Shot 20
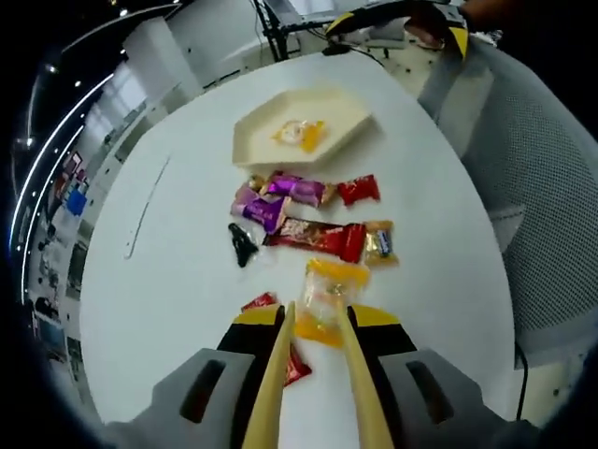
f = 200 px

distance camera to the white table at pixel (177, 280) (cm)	20.9
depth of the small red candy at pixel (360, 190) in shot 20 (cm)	19.5
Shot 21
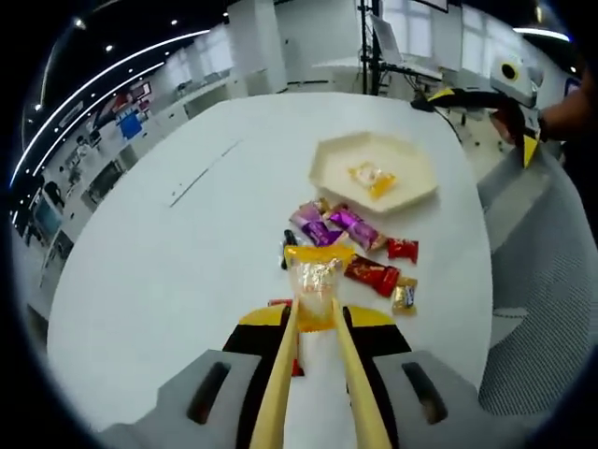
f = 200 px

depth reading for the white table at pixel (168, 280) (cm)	23.1
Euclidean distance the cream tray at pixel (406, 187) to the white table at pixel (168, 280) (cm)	40.5
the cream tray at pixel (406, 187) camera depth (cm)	29.4
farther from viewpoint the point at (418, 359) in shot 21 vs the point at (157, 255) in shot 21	point at (157, 255) in shot 21
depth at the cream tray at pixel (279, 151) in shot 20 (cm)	26.4
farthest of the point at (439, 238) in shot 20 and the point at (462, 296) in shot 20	point at (439, 238) in shot 20
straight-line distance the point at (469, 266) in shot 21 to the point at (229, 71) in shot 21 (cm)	525.6
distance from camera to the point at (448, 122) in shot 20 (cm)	24.2
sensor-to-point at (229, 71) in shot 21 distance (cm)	333.9
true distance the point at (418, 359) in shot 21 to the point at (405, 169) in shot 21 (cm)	33.3
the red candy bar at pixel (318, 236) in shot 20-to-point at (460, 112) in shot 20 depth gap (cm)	3.4
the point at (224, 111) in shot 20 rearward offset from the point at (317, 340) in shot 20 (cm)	28.7
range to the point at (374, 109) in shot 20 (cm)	27.7
